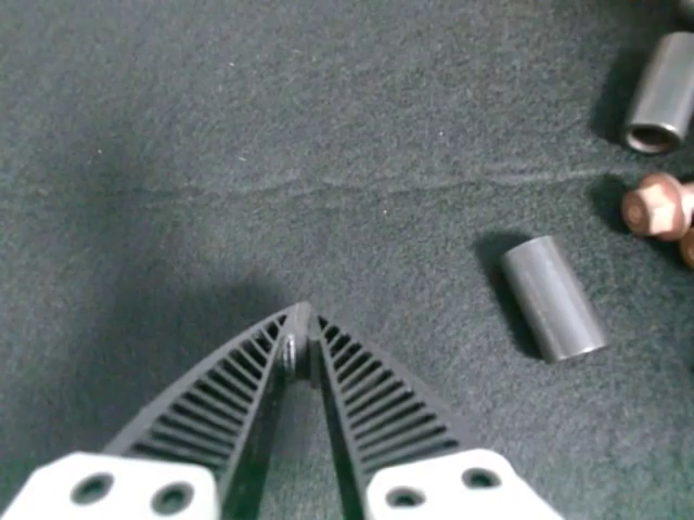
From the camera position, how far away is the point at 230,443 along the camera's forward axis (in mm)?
84

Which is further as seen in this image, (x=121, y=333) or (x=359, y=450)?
(x=121, y=333)

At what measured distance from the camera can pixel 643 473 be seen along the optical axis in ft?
0.456

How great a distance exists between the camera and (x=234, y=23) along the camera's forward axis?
19.2 centimetres

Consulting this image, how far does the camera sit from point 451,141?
0.561ft

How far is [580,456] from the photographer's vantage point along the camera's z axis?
0.465 feet

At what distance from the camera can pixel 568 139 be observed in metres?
0.167

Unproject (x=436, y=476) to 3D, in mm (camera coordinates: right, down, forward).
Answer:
(15, 34, 76)

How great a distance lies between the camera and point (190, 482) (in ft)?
0.235

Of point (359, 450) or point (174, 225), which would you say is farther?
point (174, 225)

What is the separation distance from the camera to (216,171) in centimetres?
17.6

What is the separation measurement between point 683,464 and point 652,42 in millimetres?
140

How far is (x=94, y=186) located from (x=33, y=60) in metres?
0.065

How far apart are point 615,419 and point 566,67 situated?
0.118 m

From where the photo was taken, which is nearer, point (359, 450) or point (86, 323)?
point (359, 450)

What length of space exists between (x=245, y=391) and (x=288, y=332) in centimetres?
2.2

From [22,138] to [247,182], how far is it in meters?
0.090

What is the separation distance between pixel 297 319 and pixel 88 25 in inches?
6.32

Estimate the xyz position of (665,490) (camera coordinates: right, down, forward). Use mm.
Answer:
(92, 67, 137)

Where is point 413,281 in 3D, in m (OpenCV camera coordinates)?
(0.025, 0.009, 0.159)

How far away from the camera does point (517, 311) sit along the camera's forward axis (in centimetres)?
15.4
